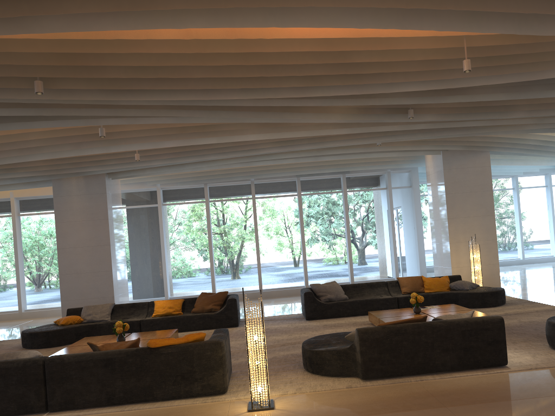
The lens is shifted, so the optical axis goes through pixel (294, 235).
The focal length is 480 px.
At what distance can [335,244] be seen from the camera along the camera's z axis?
14.6 metres

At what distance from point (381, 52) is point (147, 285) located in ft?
34.6

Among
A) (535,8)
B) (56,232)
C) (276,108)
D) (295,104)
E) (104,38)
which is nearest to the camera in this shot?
(535,8)

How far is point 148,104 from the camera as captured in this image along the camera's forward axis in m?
6.15

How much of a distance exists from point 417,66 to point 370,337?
350cm

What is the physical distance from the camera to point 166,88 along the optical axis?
586 centimetres

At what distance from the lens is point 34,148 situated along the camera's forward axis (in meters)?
8.79

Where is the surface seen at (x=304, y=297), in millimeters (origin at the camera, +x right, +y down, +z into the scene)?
(202, 1217, 9529)

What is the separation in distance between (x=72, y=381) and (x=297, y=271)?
9814 millimetres

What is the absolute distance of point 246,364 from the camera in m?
6.42

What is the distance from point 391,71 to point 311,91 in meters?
1.06

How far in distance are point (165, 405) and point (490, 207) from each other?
9.94 m

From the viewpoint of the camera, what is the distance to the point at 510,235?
19.0 meters

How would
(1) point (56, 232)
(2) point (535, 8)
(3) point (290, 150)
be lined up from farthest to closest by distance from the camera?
(1) point (56, 232) → (3) point (290, 150) → (2) point (535, 8)

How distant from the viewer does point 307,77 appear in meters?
6.18

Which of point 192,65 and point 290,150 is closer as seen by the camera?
point 192,65

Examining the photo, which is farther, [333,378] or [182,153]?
[182,153]

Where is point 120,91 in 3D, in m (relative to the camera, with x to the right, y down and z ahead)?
(-2.12, -1.77, 5.88)

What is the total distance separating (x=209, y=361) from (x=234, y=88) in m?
3.33

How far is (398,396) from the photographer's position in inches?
187

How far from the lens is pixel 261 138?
8.74 meters

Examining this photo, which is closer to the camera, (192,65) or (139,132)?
(192,65)

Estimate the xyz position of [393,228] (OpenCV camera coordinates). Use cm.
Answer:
(300, -21, 1454)
